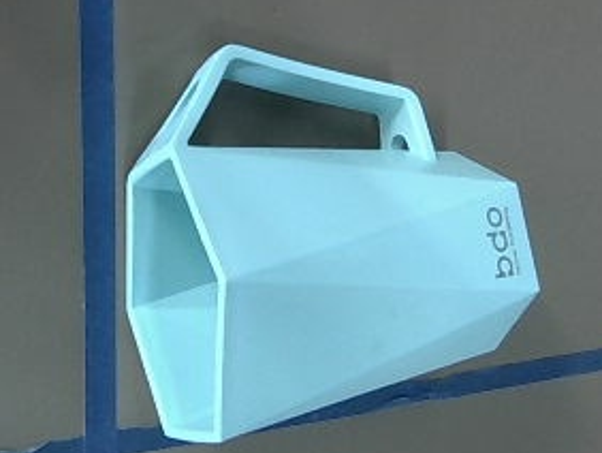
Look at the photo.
Tell me the distance from the viewpoint to pixel <90, 404>.
A) 32.0 cm
B) 14.3 cm
C) 21.4 cm
D) 47.9 cm
Answer: A)
distance from camera to pixel <551, 13>?
A) 21.9 cm
B) 55.5 cm
C) 34.8 cm
D) 88.4 cm
Answer: C)
Is pixel <325, 7> nearer to the camera than pixel <263, 366>, or the other way round?
A) pixel <263, 366>
B) pixel <325, 7>
Answer: A)
How far is pixel <551, 13> located from pixel <112, 274>?
A) 17.8 cm
B) 45.8 cm
C) 28.5 cm
Answer: A)
At what distance from the camera does pixel <52, 26> appear?
A) 59.2 cm
B) 124.4 cm
C) 28.2 cm
Answer: C)
please estimate depth for pixel <112, 274>
A) 31.0 cm
B) 9.1 cm
C) 16.8 cm
D) 57.2 cm
Answer: A)
How far into the scene is pixel <84, 139>, counting from the camera?
A) 4.8 cm
B) 29.5 cm
C) 16.1 cm
D) 8.8 cm
Answer: B)
